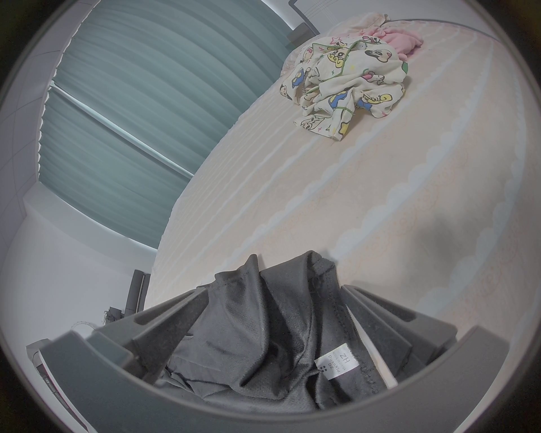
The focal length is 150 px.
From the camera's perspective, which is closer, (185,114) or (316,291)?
(316,291)

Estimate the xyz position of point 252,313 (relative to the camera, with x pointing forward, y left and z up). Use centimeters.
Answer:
(13.1, 1.7, -9.8)

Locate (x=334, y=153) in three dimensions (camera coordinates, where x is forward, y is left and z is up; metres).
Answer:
(0.167, -0.082, 0.081)

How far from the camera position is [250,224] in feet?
0.735

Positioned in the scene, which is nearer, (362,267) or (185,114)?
(362,267)

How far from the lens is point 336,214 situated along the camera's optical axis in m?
0.133

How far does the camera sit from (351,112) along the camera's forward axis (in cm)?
14.1

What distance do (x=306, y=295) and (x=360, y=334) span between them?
51 mm

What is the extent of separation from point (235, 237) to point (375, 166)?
0.218 meters

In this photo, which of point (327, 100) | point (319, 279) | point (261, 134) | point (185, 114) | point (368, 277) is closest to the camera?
point (368, 277)

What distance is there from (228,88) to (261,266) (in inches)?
60.65

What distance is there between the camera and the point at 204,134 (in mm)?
1255

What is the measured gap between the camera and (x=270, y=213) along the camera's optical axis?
7.96 inches

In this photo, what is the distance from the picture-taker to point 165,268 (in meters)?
0.529

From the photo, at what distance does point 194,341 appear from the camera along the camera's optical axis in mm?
168

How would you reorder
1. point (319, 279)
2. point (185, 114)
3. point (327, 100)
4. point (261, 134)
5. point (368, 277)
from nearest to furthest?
point (368, 277) < point (319, 279) < point (327, 100) < point (261, 134) < point (185, 114)

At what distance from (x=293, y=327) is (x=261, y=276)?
6.3 cm

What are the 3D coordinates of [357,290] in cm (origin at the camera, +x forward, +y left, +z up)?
(7.6, -5.4, -4.5)

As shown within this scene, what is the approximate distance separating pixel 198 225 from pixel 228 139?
56.7 centimetres

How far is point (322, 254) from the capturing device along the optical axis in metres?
0.126

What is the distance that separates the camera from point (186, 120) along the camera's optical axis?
3.647ft

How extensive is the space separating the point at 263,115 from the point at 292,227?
525 millimetres
